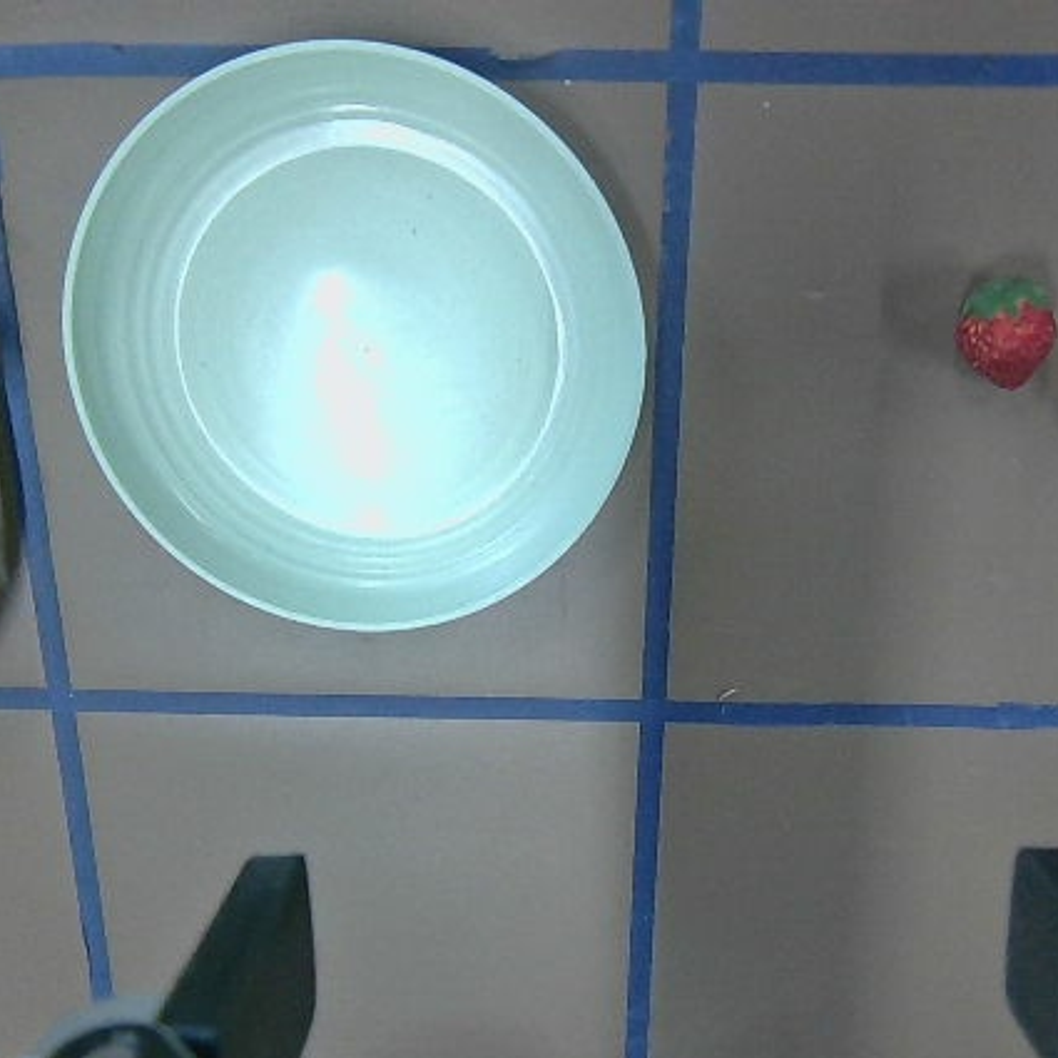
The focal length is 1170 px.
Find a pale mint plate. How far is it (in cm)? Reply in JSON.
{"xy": [352, 312], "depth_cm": 41.0}
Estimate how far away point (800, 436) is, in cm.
42.9
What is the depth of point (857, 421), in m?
0.426
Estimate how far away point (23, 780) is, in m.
0.485
